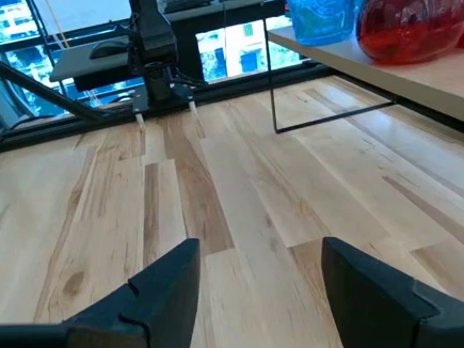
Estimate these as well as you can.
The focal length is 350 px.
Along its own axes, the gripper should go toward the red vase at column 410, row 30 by 0.10 metres right and 0.07 metres up.
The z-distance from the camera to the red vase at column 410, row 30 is 0.21 metres.
